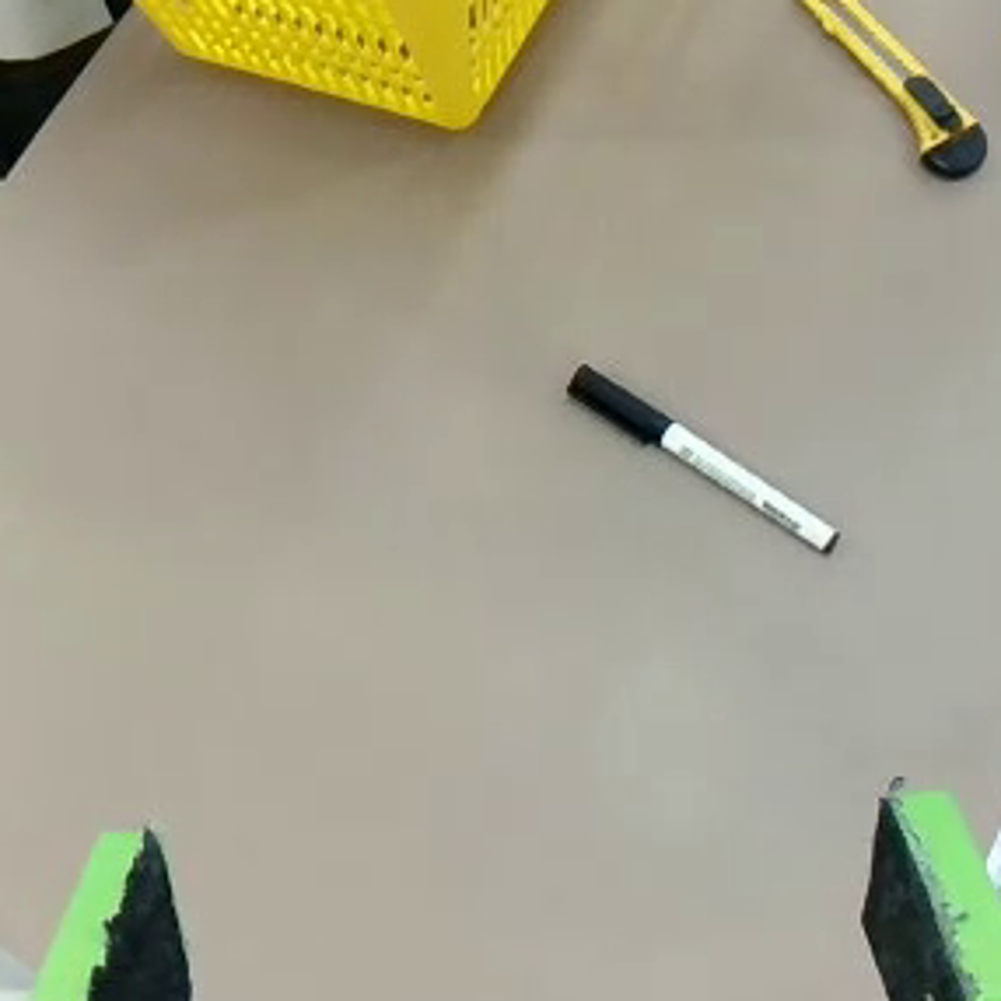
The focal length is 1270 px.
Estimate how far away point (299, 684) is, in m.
0.537
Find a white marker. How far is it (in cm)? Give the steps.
Position in the image: (596, 390)
Edges: (575, 379), (835, 544)
Apparent size = sqrt((835 - 575)^2 + (544 - 379)^2) = 308 px
True size: about 13.5 cm
Distance from the camera = focal length * true size / apparent size = 1270 * 13.5 / 308 = 55.7 cm
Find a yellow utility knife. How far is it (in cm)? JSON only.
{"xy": [953, 145], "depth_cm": 57.8}
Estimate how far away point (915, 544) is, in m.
0.518
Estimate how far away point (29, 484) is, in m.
0.596
